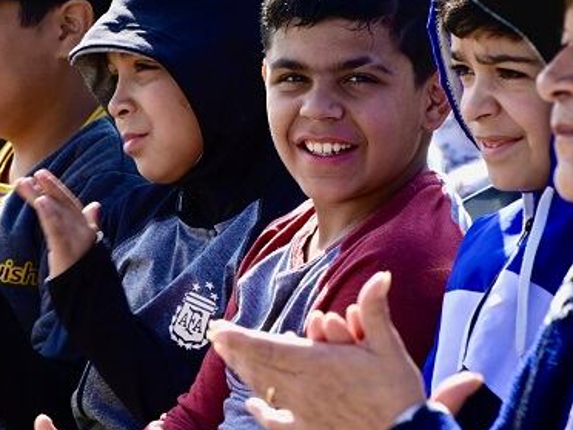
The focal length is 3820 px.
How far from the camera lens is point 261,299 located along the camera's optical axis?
5.64m

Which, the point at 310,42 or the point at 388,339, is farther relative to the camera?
the point at 310,42

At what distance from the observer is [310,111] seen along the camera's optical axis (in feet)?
17.9

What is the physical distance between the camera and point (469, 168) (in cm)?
734

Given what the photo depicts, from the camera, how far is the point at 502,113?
5091 mm

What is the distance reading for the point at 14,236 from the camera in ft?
21.5

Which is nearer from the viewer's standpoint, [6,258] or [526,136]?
[526,136]

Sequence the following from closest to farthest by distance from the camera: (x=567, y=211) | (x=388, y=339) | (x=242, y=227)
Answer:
1. (x=388, y=339)
2. (x=567, y=211)
3. (x=242, y=227)

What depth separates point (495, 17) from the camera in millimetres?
4761

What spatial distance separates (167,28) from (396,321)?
101 cm

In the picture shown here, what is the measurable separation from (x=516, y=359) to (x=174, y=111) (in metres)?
1.45

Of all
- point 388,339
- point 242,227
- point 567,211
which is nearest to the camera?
point 388,339

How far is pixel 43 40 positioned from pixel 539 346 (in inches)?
105

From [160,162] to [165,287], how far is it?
200 mm

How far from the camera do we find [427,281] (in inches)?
207

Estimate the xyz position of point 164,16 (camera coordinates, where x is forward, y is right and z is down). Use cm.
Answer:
(609, -20, -32)

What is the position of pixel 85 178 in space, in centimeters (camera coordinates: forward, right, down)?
(657, -35, -6)

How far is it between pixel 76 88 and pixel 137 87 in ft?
2.44

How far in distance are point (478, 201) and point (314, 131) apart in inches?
44.1

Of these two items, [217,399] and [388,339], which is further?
[217,399]

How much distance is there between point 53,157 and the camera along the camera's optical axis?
265 inches

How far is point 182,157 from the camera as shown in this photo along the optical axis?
6100 mm

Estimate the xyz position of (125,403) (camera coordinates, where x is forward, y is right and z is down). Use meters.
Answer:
(5.94, -0.25, 0.29)
